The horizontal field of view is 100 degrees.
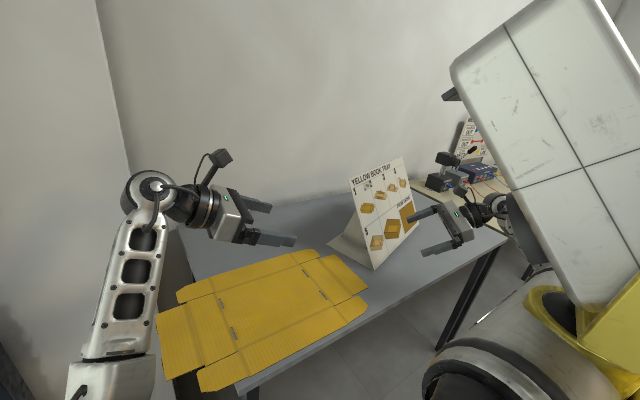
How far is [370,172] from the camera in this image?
90.7 centimetres

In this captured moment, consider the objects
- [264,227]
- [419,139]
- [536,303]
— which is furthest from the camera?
[419,139]

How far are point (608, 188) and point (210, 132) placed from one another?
91.8 cm

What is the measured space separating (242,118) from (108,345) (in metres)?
0.78

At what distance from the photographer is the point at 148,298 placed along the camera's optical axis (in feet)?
1.04

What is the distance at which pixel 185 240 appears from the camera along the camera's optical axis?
87.1cm

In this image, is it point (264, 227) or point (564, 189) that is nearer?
point (564, 189)

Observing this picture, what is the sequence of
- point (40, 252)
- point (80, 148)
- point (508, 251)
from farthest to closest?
point (508, 251) > point (40, 252) > point (80, 148)

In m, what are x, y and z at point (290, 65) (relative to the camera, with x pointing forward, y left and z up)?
(0.937, 0.103, 0.470)

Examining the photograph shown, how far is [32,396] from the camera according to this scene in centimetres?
66.6

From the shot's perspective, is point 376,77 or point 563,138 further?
point 376,77

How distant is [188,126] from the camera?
32.97 inches

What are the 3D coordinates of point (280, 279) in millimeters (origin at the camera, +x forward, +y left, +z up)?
(764, 112, -226)

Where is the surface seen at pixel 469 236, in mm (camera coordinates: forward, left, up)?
(658, -366, -89)

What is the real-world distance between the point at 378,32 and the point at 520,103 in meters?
1.06

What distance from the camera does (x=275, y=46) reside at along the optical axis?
0.88m

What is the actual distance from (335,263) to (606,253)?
0.69m

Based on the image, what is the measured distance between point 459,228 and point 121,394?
67.7 cm

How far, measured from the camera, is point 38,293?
1.916 feet

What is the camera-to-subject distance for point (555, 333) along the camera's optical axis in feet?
0.84

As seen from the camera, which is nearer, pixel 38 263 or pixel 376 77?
pixel 38 263

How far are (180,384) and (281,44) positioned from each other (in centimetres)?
145.8

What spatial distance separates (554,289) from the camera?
310mm
